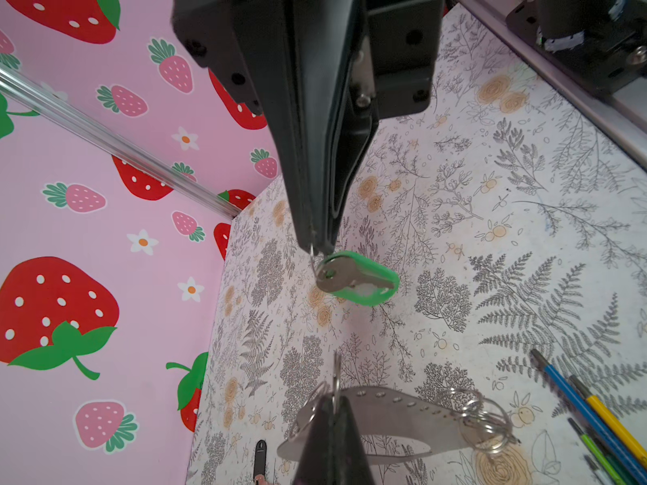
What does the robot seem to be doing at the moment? Handling a small green and silver object
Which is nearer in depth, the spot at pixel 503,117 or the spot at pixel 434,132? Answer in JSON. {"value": "spot at pixel 503,117"}
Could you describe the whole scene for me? A dark robot gripper reaches over a pale surface printed with ferns, flowers and bees, with a small green and silver item near its tip. A grey strip with small holes and clear loops lies close by, and several coloured pencils or pens are at the lower right. Pink material covered in strawberries and small white flowers fills the left side.
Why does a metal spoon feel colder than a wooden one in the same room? Metal conducts heat away from your hand faster than wood does.
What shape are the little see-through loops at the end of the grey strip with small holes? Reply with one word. Round
